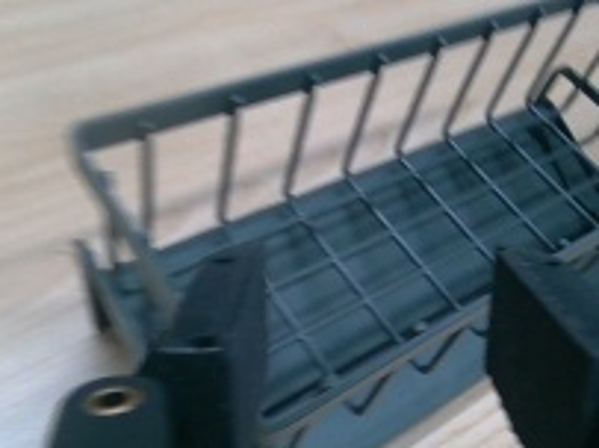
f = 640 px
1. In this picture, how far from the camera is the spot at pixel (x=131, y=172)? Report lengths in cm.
29.0 cm
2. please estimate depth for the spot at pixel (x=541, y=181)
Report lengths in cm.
29.1 cm
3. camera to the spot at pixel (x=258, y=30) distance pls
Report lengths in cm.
37.3 cm
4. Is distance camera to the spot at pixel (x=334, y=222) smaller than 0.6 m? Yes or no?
yes
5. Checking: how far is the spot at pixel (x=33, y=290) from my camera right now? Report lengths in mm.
245 mm
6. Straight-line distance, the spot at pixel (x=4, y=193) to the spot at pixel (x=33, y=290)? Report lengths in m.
0.051 m
